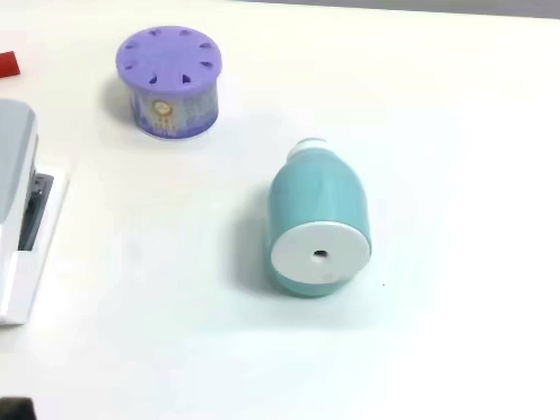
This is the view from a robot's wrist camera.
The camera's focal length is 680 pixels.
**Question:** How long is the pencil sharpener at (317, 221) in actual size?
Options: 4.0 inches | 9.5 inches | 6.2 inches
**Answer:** 4.0 inches

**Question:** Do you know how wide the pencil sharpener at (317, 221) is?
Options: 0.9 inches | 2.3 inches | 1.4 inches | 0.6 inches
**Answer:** 2.3 inches

